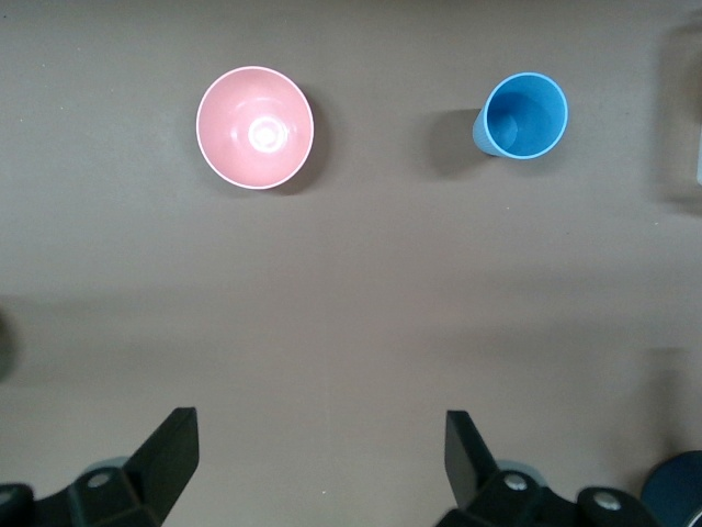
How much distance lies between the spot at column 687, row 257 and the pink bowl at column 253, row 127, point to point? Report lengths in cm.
It's about 57.4 centimetres.
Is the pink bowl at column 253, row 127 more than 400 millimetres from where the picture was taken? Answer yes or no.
yes
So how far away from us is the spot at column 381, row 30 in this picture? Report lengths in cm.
51.2 centimetres or so.
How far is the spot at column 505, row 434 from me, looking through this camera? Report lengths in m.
About 0.585 metres from the camera.
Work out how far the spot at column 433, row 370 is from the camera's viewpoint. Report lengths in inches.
Depth: 22.7 inches.
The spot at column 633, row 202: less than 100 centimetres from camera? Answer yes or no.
yes
